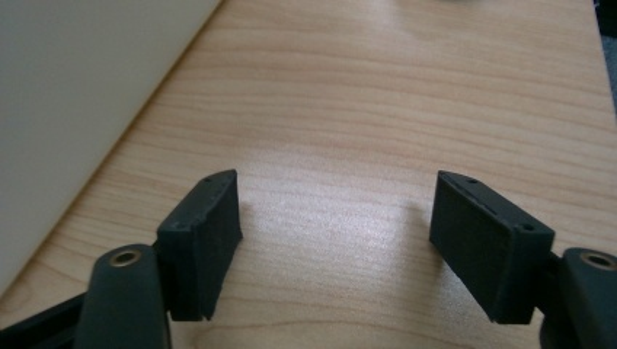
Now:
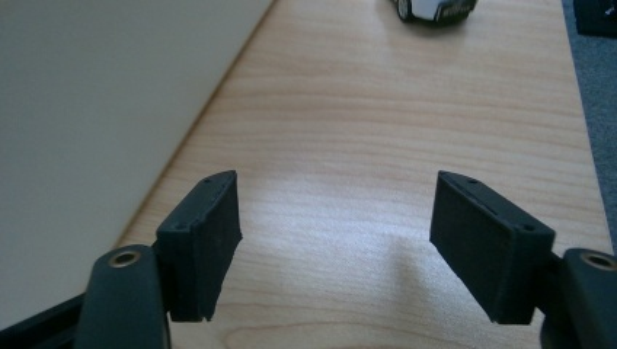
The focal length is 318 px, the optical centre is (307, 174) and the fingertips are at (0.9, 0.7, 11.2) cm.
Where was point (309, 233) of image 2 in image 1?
[300, 214]
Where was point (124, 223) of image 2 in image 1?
[74, 195]
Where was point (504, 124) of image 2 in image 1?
[525, 99]
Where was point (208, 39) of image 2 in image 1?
out of view
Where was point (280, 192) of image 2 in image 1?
[267, 165]
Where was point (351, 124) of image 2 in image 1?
[353, 90]
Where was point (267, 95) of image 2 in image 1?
[254, 50]
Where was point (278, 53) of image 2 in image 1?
[269, 3]
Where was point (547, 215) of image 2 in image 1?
[572, 203]
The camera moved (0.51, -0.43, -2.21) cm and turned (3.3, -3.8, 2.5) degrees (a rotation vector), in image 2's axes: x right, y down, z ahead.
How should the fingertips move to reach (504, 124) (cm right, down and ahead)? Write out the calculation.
Match in image 1: (525, 99)
Lens distortion: small
With the camera's turn undone = (525, 99) rotated by (-3.3, 3.8, -2.5) degrees = (551, 105)
Shift in x = 551 - 504 = 47 px
Pixels from centre = 551 - 307 = 244 px
Depth = (focal length × move right - pixels from centre × move ahead) / shift = (318 × 0.51 - 244 × (-2.21)) / 47 = (162.18 - (-539.24)) / 47 = 701.42 / 47 = 14.9 cm
Right of the camera = (x - centre x) × depth / focal length = (504 - 307) × 14.9 / 318 = 9.2 cm
Down from the camera = (y - centre y) × depth / focal length = (124 - 174) × 14.9 / 318 = -2.3 cm
Offset = (right, down, depth) - fingertips = (9.2, -2.3, 14.9) - (0.9, 0.7, 11.2) = (8.3, -3.0, 3.7) cm
Is that point where the fingertips would close? no
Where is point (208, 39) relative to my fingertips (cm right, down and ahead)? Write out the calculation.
Match in image 1: out of view, so can't triangulate
Depth by eye ≈ 15.5 cm
Right of the camera = (x - centre x) × depth / focal length = (208 - 307) × 15.5 / 318 = -4.8 cm
Down from the camera = (y - centre y) × depth / focal length = (39 - 174) × 15.5 / 318 = -6.6 cm
Offset = (right, down, depth) - fingertips = (-4.8, -6.6, 15.5) - (0.9, 0.7, 11.2) = (-5.7, -7.3, 4.3) cm
Is that point where the fingertips would close? no
